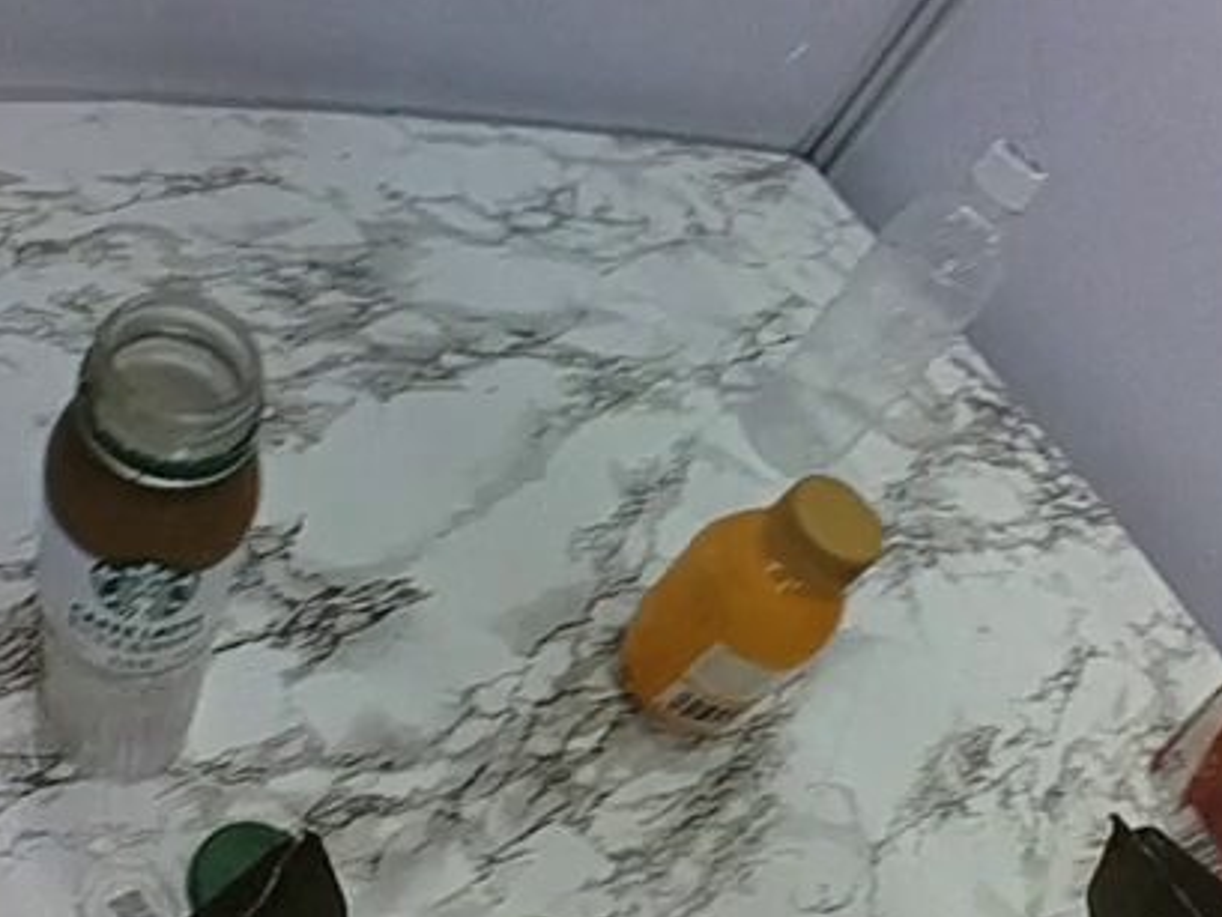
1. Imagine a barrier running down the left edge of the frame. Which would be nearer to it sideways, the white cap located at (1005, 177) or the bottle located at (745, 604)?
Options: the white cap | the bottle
the bottle
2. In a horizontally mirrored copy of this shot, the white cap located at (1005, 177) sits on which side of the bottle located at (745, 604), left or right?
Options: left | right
left
